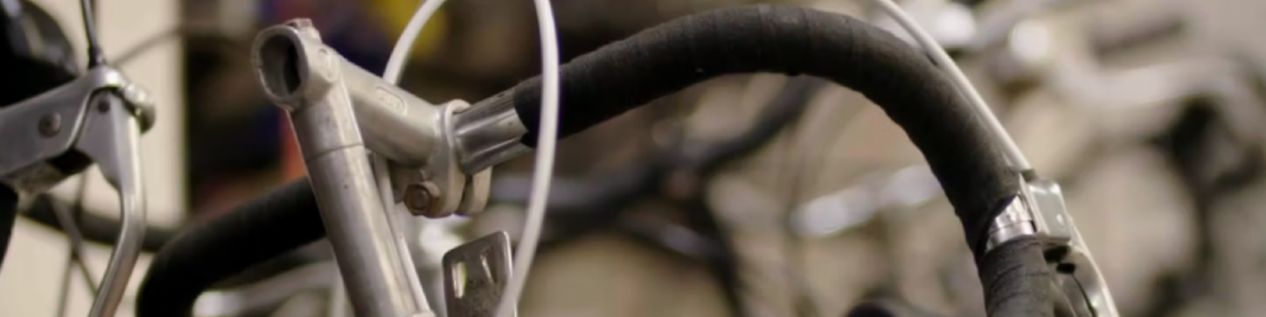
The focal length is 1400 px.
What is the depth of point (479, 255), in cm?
54.4
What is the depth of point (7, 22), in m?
0.61
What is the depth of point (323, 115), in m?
0.50
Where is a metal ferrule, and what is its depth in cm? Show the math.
Location: (489, 133)
Endpoints: (461, 168), (513, 98)
Size in the image = √((513 - 461)² + (168 - 98)²) = 87 px
Actual size ≈ 3.3 cm
Depth = focal length · actual size / size in the image = 1400 · 3.3 / 87 = 53.1 cm
